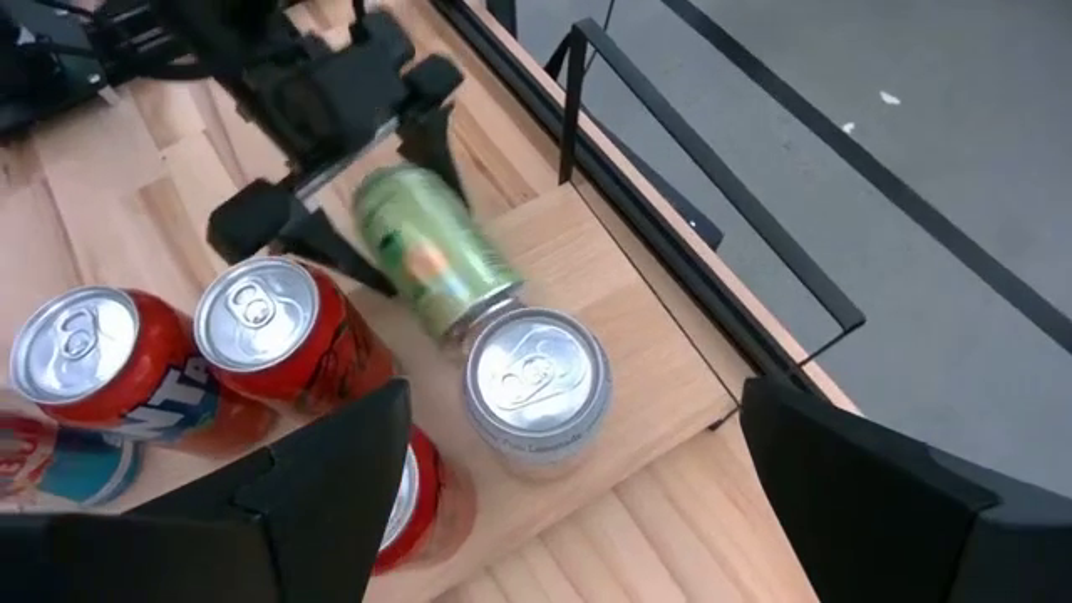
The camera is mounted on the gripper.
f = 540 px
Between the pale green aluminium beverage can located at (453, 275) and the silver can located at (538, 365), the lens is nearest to the silver can.
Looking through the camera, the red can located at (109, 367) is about 23 cm away.
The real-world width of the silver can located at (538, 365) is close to 6 cm.
